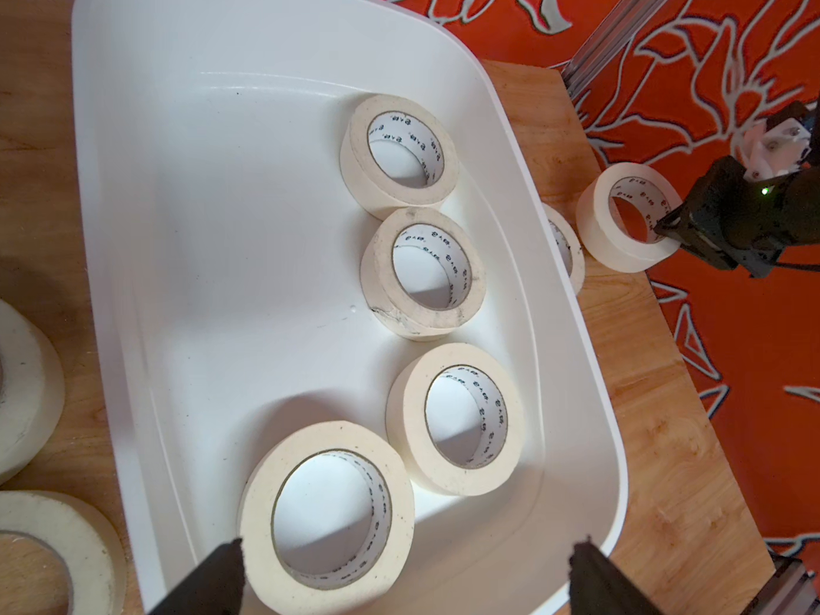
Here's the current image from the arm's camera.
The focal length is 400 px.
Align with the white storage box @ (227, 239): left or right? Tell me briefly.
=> Left!
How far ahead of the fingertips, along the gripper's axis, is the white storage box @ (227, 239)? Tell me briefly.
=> About 10.2 inches.
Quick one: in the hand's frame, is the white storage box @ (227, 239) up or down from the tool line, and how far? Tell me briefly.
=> Roughly 0.4 inches up.
